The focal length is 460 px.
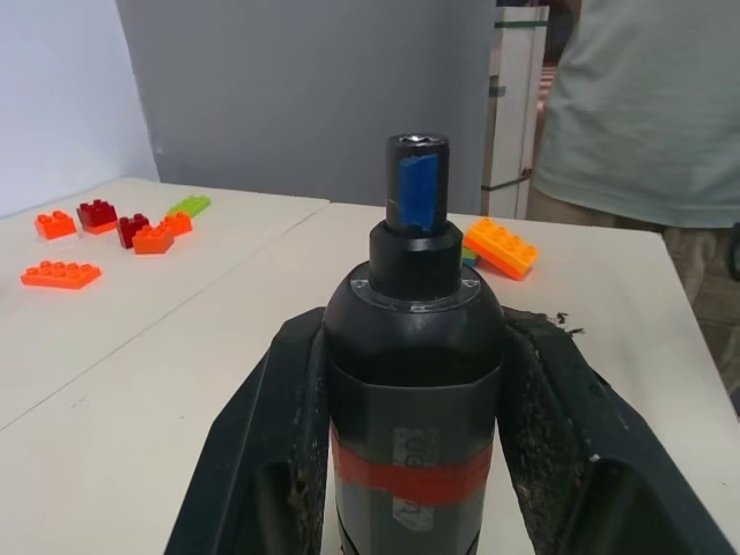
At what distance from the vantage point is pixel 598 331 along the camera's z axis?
366mm

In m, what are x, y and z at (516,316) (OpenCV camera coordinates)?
(0.027, 0.007, 0.087)

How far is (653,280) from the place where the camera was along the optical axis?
1.443 ft

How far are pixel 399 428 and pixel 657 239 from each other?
635 mm

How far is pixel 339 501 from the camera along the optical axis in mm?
97

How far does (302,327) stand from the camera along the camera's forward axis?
0.276 ft

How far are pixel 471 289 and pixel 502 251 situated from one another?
37.7cm

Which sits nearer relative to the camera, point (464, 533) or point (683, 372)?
point (464, 533)

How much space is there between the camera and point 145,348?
14.51 inches

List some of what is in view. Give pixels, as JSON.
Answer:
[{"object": "person", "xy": [648, 104]}, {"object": "red band", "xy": [407, 476]}]

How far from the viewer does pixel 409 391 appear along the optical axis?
0.074m

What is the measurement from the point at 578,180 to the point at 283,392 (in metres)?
0.873

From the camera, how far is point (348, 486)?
3.51 inches

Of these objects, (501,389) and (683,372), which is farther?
(683,372)

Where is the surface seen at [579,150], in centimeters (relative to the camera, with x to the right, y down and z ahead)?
(36.1, -22.6, 81.3)

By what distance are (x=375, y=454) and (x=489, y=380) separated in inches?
0.95

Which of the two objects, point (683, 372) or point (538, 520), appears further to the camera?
point (683, 372)

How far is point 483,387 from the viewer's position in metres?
0.077
